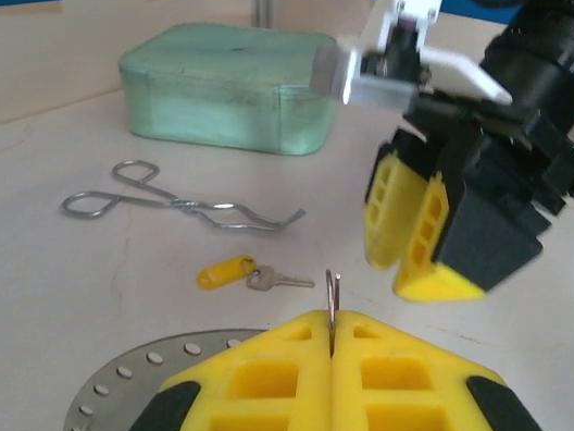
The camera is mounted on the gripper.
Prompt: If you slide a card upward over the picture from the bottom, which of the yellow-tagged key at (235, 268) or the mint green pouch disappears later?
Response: The mint green pouch

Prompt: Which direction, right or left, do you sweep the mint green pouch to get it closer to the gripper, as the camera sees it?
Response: Right

